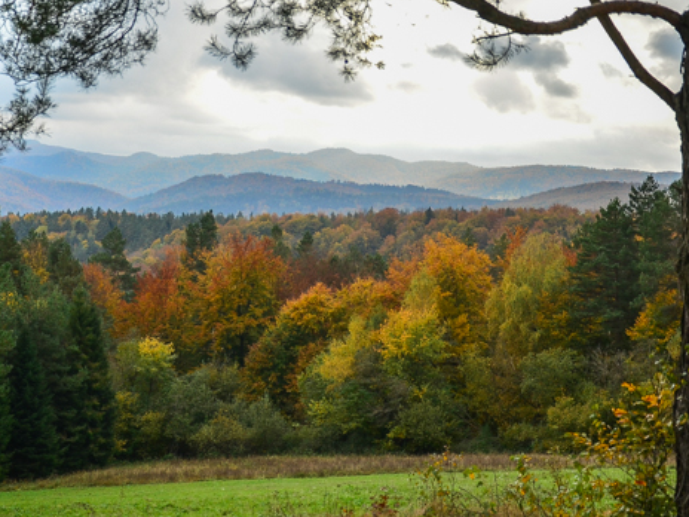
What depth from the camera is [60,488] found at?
29705 mm

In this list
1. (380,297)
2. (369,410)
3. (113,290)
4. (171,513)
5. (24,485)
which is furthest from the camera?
(113,290)

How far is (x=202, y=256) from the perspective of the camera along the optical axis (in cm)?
5970

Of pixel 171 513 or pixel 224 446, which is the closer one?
pixel 171 513

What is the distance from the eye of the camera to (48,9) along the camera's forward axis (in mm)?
7702

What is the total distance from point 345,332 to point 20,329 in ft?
68.5

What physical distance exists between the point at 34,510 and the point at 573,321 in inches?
1217

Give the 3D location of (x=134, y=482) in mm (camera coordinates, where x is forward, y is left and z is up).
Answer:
(30666, 8502, -9036)

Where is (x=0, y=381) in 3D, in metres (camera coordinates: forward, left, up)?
(34.71, 15.95, -5.69)

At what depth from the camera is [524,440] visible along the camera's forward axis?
37805 millimetres

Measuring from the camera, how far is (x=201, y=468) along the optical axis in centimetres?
3211

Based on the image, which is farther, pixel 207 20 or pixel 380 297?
pixel 380 297

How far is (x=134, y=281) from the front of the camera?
68654 millimetres

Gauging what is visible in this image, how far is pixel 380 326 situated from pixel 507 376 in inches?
332

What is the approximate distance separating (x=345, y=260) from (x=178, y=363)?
79.9 ft

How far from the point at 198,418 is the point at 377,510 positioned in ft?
110

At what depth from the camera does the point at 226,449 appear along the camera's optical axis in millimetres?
41228

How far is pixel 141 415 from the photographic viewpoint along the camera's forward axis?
43.7 meters

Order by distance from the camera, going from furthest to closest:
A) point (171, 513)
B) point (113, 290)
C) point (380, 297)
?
point (113, 290) > point (380, 297) > point (171, 513)

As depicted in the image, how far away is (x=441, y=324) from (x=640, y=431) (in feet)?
121

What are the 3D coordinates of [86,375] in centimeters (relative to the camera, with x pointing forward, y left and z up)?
(3911, 1334, -604)

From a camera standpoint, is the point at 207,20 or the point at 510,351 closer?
the point at 207,20

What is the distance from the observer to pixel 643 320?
37.1m
